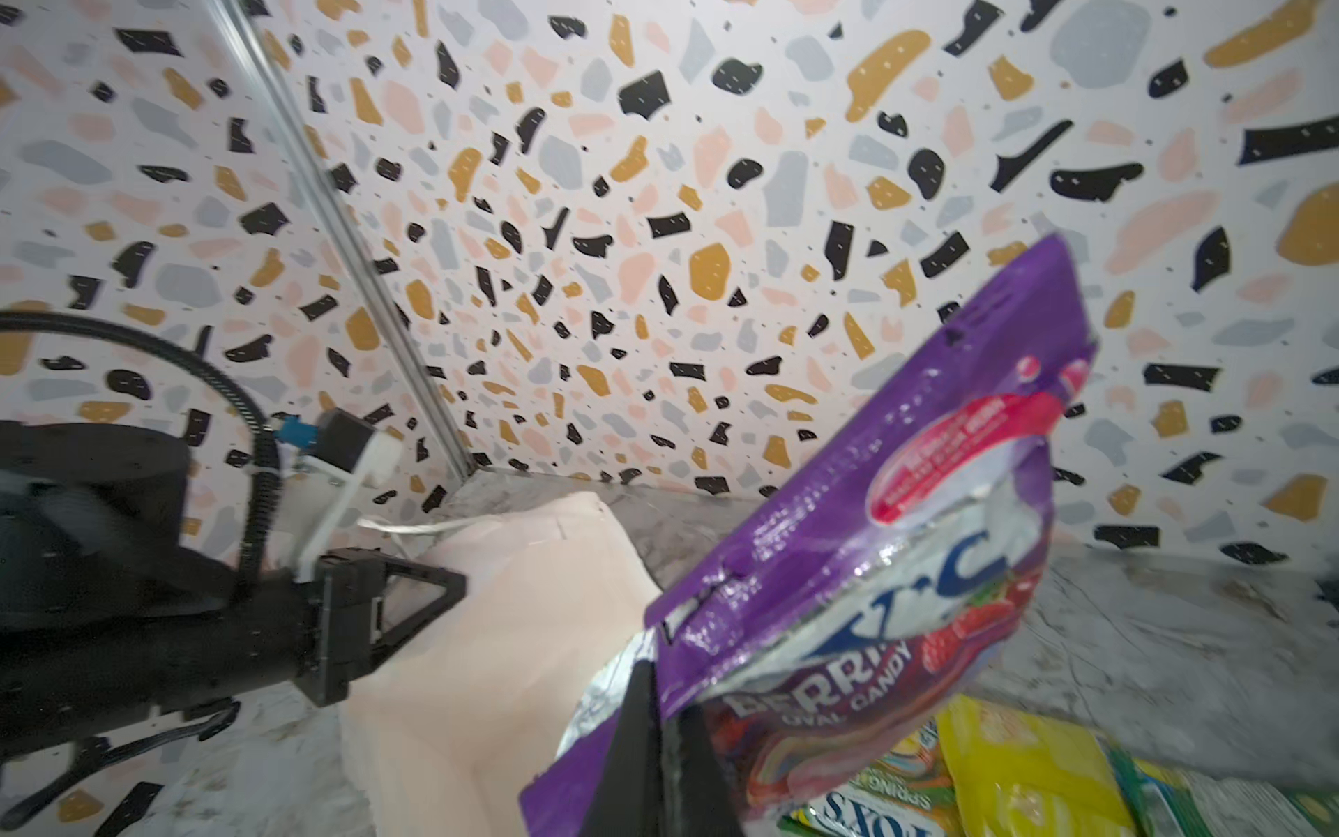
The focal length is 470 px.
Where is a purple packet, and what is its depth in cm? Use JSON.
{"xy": [853, 602], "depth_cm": 7.5}
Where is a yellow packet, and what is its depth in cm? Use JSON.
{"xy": [1029, 768], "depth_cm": 35.4}
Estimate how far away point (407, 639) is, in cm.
30.0
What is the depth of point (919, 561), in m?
0.074
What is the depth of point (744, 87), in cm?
45.6
